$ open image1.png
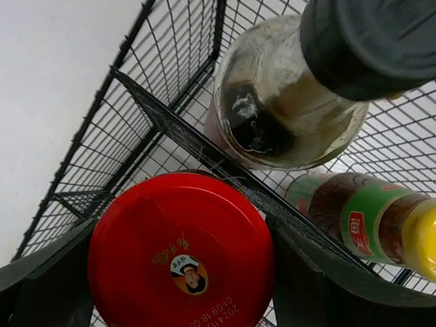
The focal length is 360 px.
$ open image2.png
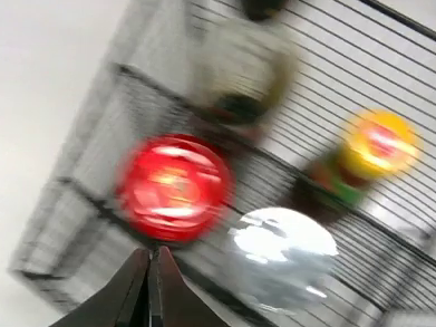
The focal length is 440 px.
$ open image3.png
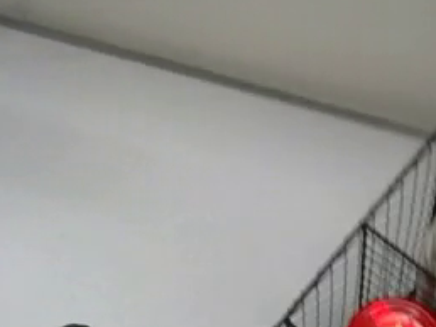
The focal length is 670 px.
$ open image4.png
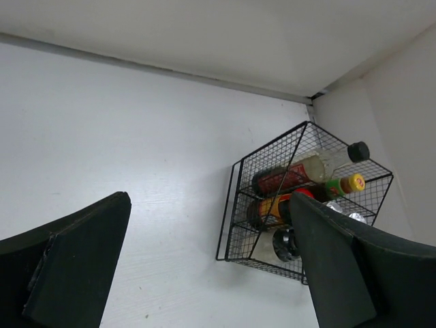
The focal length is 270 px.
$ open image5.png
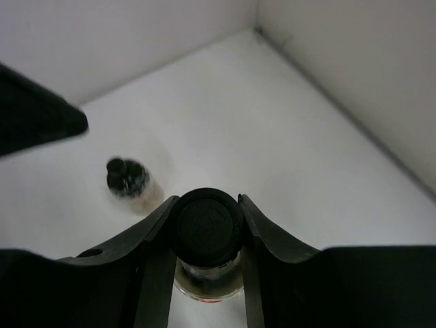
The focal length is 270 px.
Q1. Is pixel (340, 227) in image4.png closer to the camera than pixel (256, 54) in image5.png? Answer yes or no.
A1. yes

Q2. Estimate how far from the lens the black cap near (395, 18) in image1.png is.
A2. approx. 6.8 centimeters

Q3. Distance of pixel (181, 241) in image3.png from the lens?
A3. approx. 68.4 centimeters

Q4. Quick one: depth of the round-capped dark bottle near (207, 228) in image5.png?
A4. approx. 10.0 centimeters

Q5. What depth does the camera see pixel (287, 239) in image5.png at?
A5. approx. 8.4 centimeters

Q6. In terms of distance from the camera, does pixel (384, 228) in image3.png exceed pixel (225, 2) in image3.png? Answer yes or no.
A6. no

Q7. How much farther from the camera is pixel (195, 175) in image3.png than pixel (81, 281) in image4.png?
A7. 64.9 centimeters

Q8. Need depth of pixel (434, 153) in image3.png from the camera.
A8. approx. 72.6 centimeters

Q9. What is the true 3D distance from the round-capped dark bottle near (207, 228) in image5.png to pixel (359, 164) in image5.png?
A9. approx. 48.1 centimeters

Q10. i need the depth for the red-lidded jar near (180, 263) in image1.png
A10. approx. 11.6 centimeters

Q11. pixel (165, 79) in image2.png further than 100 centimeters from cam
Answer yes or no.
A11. no

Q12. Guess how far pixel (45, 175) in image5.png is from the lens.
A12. approx. 51.1 centimeters

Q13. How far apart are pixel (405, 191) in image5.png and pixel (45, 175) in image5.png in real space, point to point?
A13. approx. 66.5 centimeters

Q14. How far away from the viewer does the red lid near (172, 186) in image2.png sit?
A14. approx. 25.5 centimeters

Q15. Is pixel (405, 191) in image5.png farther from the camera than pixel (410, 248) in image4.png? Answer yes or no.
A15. yes

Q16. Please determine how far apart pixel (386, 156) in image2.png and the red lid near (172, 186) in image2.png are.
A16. approx. 11.3 centimeters

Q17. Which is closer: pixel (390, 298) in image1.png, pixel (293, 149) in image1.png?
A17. pixel (390, 298) in image1.png

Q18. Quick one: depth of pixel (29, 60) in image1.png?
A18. approx. 34.7 centimeters

